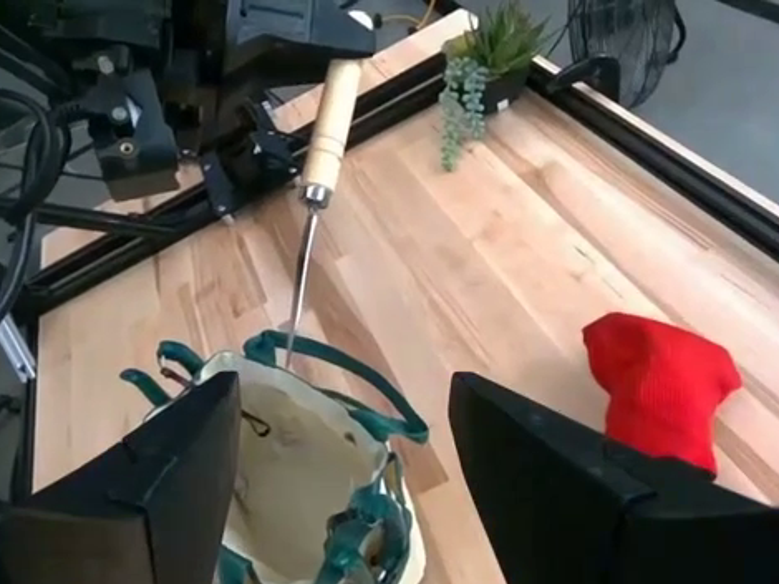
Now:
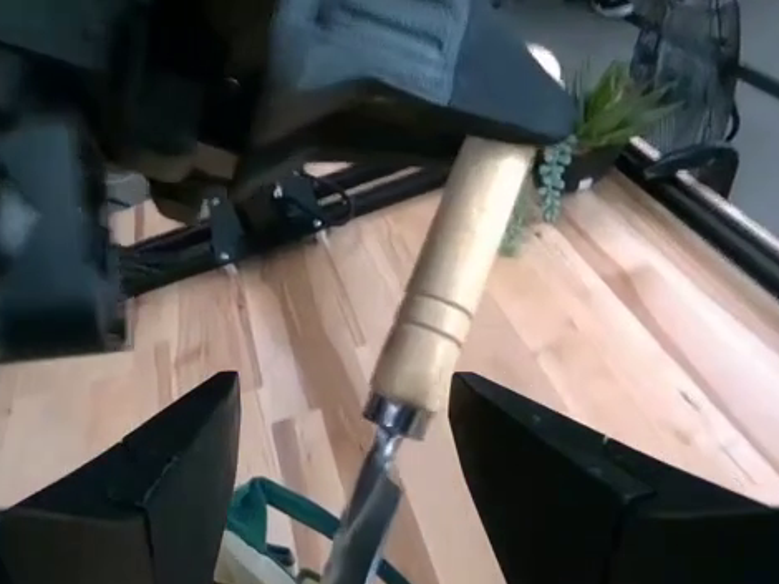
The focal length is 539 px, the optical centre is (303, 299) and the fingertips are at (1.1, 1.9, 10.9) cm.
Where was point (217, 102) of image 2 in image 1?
[205, 63]
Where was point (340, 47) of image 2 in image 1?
[254, 24]
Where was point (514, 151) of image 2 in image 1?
[352, 62]
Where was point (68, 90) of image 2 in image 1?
[145, 60]
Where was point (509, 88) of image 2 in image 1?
[340, 31]
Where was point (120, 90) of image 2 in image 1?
[165, 59]
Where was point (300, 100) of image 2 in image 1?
[239, 50]
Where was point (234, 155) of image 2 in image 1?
[215, 89]
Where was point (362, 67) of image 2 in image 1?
[264, 30]
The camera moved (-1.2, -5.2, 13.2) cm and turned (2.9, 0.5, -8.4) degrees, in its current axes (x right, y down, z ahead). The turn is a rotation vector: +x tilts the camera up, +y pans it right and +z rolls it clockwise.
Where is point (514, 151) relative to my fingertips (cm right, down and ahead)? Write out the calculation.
In image 1: (352, 62)
Lens distortion: small
With the camera's turn undone = (352, 62) rotated by (-2.9, -0.5, 8.4) degrees = (378, 103)
Shift in x = 378 - 514 = -136 px
Pixels from centre = 378 - 303 = 75 px
Depth = (focal length * move right - pixels from centre * move ahead) / shift = (539 * (-1.2) - 75 * 13.2) / (-136) = (-646.8 - 990) / (-136) = -1636.8 / (-136) = 12.0 cm
Right of the camera = (x - centre x) * depth / focal length = (514 - 303) * 12.0 / 539 = 4.7 cm
Down from the camera = (y - centre y) * depth / focal length = (151 - 299) * 12.0 / 539 = -3.3 cm
Offset = (right, down, depth) - fingertips = (4.7, -3.3, 12.0) - (1.1, 1.9, 10.9) = (3.6, -5.2, 1.1) cm
If I closed now, would that point be between the fingertips? no
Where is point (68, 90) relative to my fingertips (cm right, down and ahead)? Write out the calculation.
In image 1: (145, 60)
Lens distortion: small
With the camera's turn undone = (145, 60) rotated by (-2.9, -0.5, 8.4) degrees = (177, 71)
Shift in x = 177 - 68 = 109 px
Pixels from centre = 177 - 303 = -126 px
Depth = (focal length * move right - pixels from centre * move ahead) / shift = (539 * (-1.2) - (-126) * 13.2) / 109 = (-646.8 - (-1663.2)) / 109 = 1016.4 / 109 = 9.3 cm
Right of the camera = (x - centre x) * depth / focal length = (68 - 303) * 9.3 / 539 = -4.1 cm
Down from the camera = (y - centre y) * depth / focal length = (90 - 299) * 9.3 / 539 = -3.6 cm
Offset = (right, down, depth) - fingertips = (-4.1, -3.6, 9.3) - (1.1, 1.9, 10.9) = (-5.2, -5.5, -1.6) cm
If I closed now, would that point be between the fingertips? no
